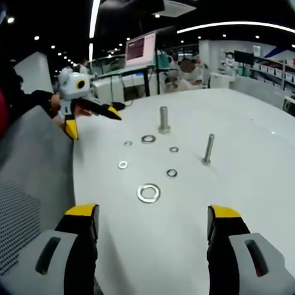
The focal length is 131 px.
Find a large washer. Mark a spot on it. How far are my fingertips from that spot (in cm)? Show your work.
Where the fingertips would meet: at (150, 209), depth ≈ 12.5 cm
Large washer: at (148, 192), depth ≈ 19.2 cm
Ahead = object depth - fingertip depth = 19.2 - 12.5 = 6.7 cm
Right of the fingertips ≈ -0.1 cm
Down from the fingertips ≈ 0.3 cm
Total distance = √(ahead² + right² + down²) = √(6.7² + (-0.1)² + 0.3²) = 6.7 cm
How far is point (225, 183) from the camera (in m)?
0.18
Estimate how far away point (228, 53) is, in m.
2.57
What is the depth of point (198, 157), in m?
0.24
